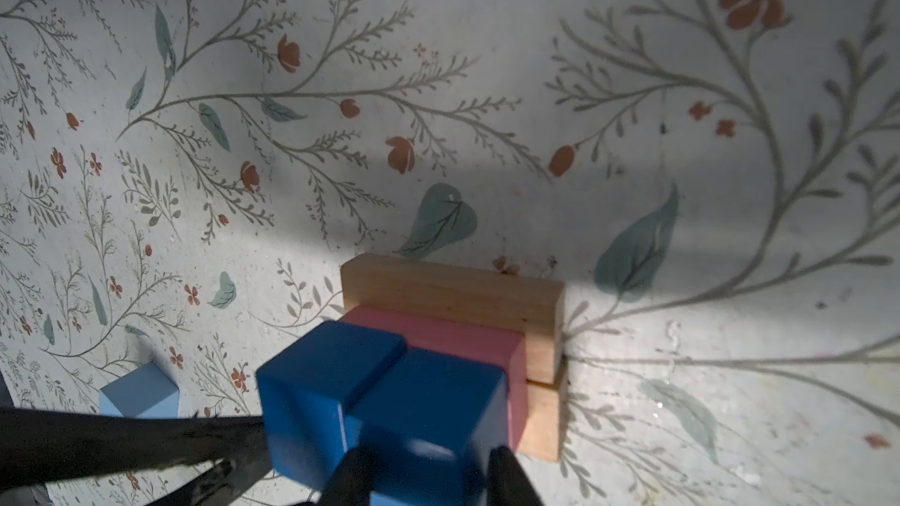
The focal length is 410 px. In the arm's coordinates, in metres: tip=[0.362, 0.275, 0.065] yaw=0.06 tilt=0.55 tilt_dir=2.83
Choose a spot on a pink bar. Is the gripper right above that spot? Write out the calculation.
Pink bar: at (486, 345)
Going straight down, the gripper lands at: (425, 469)
Gap right in the picture ≈ 0.002 m
Gap up in the picture ≈ 0.016 m
Picture right, in the arm's axes = (cos(yaw), sin(yaw)) = (cos(0.06), sin(0.06)) = (0.998, 0.060)
Picture up, in the arm's axes = (-sin(yaw), cos(yaw)) = (-0.060, 0.998)
Move = gap right × picture right + gap up × picture up = 0.002 × (0.998, 0.060) + 0.016 × (-0.060, 0.998) = (0.001, 0.016) m
New position = tip + move = (0.362, 0.275) + (0.001, 0.016) = (0.363, 0.291) m
Length of the move = √(0.001² + 0.016²) = 0.016 m
Lined up (within 0.02 m)? 0.016 < 0.02, so yes
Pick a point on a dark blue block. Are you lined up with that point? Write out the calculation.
Dark blue block: at (323, 373)
Going straight down, the gripper lands at: (425, 469)
Gap right in the picture ≈ -0.030 m
Gap up in the picture ≈ 0.015 m
Picture right, in the arm's axes = (cos(yaw), sin(yaw)) = (cos(0.06), sin(0.06)) = (0.998, 0.060)
Picture up, in the arm's axes = (-sin(yaw), cos(yaw)) = (-0.060, 0.998)
Move = gap right × picture right + gap up × picture up = -0.030 × (0.998, 0.060) + 0.015 × (-0.060, 0.998) = (-0.031, 0.013) m
New position = tip + move = (0.362, 0.275) + (-0.031, 0.013) = (0.331, 0.288) m
Length of the move = √((-0.031)² + 0.013²) = 0.034 m
Lined up (within 0.02 m)? 0.034 ≥ 0.02, so no
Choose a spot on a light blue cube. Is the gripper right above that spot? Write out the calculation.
Light blue cube: at (142, 394)
Going straight down, the gripper lands at: (425, 469)
Gap right in the picture ≈ -0.219 m
Gap up in the picture ≈ -0.082 m (measured in the arm's xy plane; from this camera angle, the point appears above the landing spot)
Picture right, in the arm's axes = (cos(yaw), sin(yaw)) = (cos(0.06), sin(0.06)) = (0.998, 0.060)
Picture up, in the arm's axes = (-sin(yaw), cos(yaw)) = (-0.060, 0.998)
Move = gap right × picture right + gap up × picture up = -0.219 × (0.998, 0.060) + (-0.082) × (-0.060, 0.998) = (-0.214, -0.095) m
New position = tip + move = (0.362, 0.275) + (-0.214, -0.095) = (0.148, 0.180) m
Length of the move = √((-0.214)² + (-0.095)²) = 0.234 m
Lined up (within 0.02 m)? 0.234 ≥ 0.02, so no
